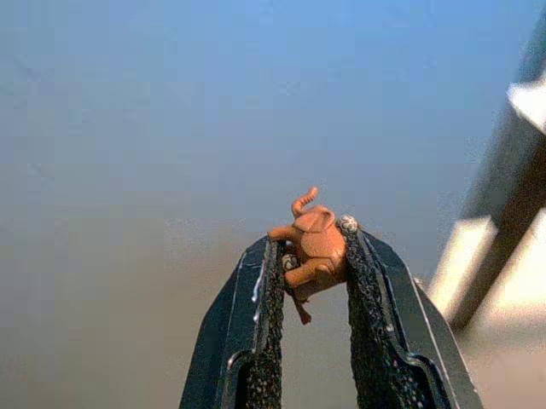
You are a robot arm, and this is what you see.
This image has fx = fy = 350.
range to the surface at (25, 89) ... 210 millimetres
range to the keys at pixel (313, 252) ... 98 millimetres
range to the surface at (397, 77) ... 215 millimetres
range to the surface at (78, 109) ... 221 millimetres
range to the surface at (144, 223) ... 293 millimetres
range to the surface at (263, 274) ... 86 millimetres
